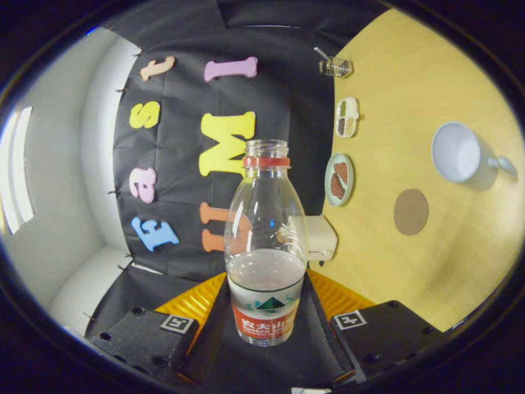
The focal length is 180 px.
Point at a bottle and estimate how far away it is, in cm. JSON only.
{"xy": [265, 244], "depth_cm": 10.5}
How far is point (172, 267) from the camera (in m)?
1.091
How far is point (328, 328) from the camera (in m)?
0.064
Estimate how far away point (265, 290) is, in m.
0.103
